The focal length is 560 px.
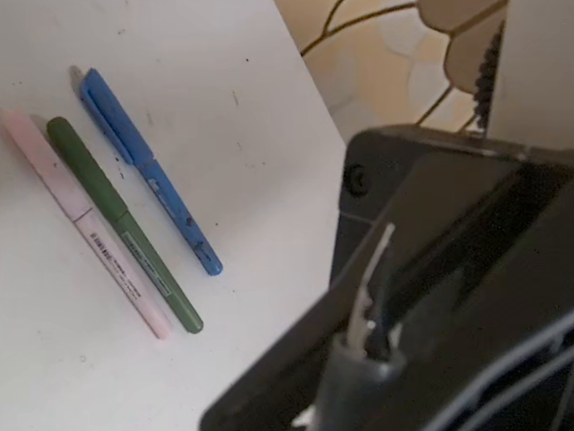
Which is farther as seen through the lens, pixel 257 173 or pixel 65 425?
pixel 257 173

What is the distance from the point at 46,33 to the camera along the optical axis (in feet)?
1.06

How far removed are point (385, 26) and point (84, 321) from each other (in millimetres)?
501

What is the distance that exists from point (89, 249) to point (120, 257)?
0.70 inches

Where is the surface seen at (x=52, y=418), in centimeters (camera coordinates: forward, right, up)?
(23.2, -10.7, -8.6)

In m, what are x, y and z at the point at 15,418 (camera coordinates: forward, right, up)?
(0.218, -0.118, -0.082)

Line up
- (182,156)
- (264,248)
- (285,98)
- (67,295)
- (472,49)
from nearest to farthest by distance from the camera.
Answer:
(67,295)
(182,156)
(264,248)
(285,98)
(472,49)

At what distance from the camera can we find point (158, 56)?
16.07 inches

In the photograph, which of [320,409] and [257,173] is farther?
[257,173]

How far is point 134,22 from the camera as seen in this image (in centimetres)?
40.0

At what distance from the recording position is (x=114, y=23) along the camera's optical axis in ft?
1.24

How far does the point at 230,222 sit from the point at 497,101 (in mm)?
283

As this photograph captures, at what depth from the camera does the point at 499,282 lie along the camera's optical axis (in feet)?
0.29

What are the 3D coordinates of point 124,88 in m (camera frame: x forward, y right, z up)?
(0.365, -0.106, 0.075)

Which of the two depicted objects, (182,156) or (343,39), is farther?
(343,39)

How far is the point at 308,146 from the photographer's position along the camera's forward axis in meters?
0.56

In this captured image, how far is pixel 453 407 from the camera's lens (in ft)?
0.24

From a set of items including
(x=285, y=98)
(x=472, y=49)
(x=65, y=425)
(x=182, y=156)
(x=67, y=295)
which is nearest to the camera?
(x=65, y=425)

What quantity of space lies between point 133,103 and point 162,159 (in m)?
0.04

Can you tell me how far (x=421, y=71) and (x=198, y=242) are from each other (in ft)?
1.31

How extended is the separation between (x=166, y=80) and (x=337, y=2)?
32.2 centimetres

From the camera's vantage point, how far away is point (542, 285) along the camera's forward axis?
0.09 meters

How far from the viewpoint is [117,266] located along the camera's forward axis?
0.29 m
